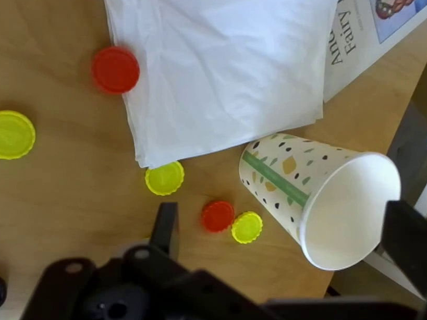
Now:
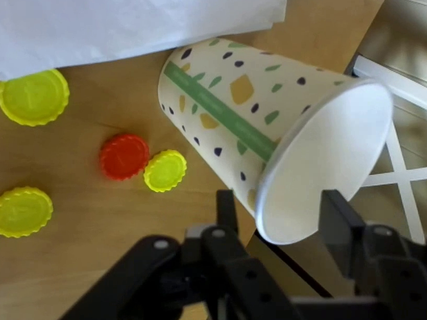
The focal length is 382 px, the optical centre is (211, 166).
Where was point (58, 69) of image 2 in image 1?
[178, 161]
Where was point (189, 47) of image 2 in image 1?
[258, 141]
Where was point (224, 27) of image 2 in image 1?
[279, 127]
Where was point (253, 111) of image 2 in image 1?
[295, 178]
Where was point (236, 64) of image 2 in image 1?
[286, 149]
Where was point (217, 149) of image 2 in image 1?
[276, 204]
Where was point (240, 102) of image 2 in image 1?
[288, 173]
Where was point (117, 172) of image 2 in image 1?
[213, 227]
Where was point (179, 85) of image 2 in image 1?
[252, 165]
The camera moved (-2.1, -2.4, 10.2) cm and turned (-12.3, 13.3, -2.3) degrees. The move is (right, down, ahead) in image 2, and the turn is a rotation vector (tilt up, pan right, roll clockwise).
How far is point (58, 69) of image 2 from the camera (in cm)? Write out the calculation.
Match in image 1: (178, 161)
Lens distortion: small
Corrected for the turn = (178, 161) rotated by (12.3, -13.3, 2.3) degrees = (85, 71)
Disparity in x = 85 − 58 = 27 px
Pixels from centre = 85 − 211 = -126 px
Depth = (focal length × move right − pixels from centre × move ahead) / disparity = (382 × (-2.1) − (-126) × 10.2) / 27 = (-802.2 − (-1285.2)) / 27 = 483 / 27 = 17.9 cm
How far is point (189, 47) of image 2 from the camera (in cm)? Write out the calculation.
Match in image 1: (258, 141)
Lens distortion: small
Corrected for the turn = (258, 141) rotated by (12.3, -13.3, 2.3) degrees = (171, 56)
Disparity in x = 171 − 189 = -18 px
Pixels from centre = 171 − 211 = -40 px
Depth = (focal length × move right − pixels from centre × move ahead) / disparity = (382 × (-2.1) − (-40) × 10.2) / (-18) = (-802.2 − (-408)) / (-18) = -394.2 / (-18) = 21.9 cm
